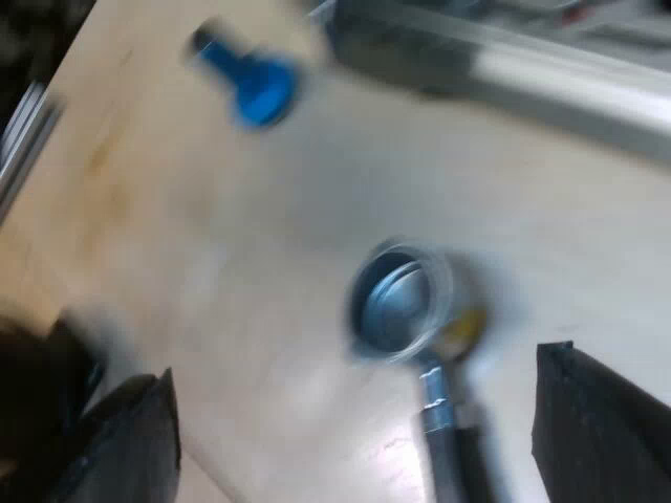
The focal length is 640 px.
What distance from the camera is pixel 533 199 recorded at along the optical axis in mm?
327

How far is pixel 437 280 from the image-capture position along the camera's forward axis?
29.8cm

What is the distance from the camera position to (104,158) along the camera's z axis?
55.2 centimetres

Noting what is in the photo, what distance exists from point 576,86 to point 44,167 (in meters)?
0.501

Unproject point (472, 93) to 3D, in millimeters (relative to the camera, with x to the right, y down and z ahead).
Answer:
(63, -84, 318)

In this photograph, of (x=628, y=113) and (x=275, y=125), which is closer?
(x=628, y=113)

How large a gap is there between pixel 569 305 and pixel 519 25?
0.430ft

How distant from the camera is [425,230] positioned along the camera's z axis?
35.8cm

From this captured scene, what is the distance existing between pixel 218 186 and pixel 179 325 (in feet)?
0.339

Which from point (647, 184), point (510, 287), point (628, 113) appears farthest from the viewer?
point (510, 287)

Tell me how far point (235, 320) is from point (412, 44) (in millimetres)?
204

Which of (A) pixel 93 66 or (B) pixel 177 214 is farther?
(A) pixel 93 66

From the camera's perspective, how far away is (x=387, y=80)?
367mm

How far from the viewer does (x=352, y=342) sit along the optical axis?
0.316 meters

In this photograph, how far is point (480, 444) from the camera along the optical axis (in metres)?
0.307

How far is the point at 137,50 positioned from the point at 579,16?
415 millimetres

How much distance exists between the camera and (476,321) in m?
0.323

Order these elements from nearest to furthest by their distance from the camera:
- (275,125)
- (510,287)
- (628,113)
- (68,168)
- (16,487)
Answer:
1. (16,487)
2. (628,113)
3. (510,287)
4. (275,125)
5. (68,168)

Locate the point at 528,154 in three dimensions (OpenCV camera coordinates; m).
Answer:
(0.096, -0.057, 0.336)

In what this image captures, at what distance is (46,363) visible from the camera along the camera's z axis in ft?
1.488

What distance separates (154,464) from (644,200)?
0.876 ft

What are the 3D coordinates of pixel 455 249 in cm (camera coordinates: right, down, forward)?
(6.0, -0.7, 34.4)

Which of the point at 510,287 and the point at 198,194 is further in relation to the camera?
the point at 198,194
